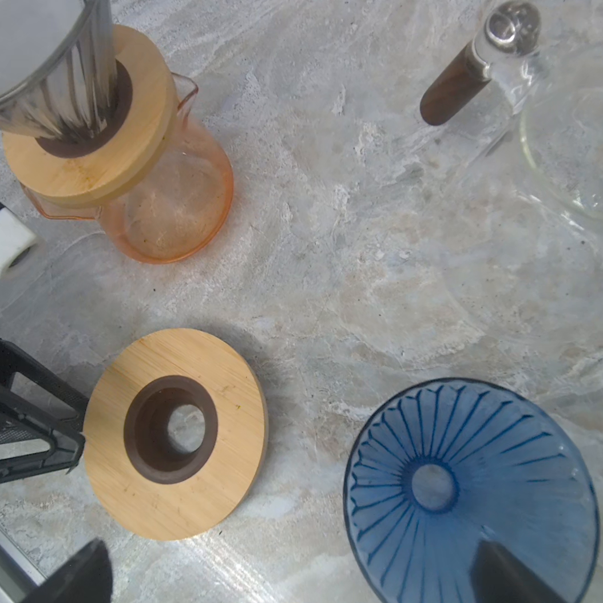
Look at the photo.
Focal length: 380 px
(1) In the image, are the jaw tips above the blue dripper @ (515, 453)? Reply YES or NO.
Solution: NO.
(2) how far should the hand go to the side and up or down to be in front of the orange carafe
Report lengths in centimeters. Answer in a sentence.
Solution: Pointing the fingers straight at the orange carafe calls for a shift of 8.5cm left and 4.5cm up.
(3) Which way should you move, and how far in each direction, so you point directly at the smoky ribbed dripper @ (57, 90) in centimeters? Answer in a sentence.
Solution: Lining up the fingers on the smoky ribbed dripper @ (57, 90) means moving them 9.1cm left and 10.3cm up.
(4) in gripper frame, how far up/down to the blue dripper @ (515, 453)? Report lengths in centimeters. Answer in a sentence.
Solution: The up/down move of the end effector in its own frame that lines it up with the blue dripper @ (515, 453) is 3.1cm down.
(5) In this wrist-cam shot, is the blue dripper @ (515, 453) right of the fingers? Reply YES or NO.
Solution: YES
